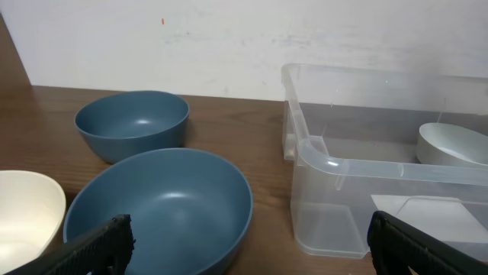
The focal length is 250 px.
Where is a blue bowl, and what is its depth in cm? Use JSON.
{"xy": [131, 123], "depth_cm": 46.2}
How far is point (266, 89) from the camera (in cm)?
60.1
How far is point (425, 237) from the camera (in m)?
0.071
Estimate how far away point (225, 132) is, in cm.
47.8
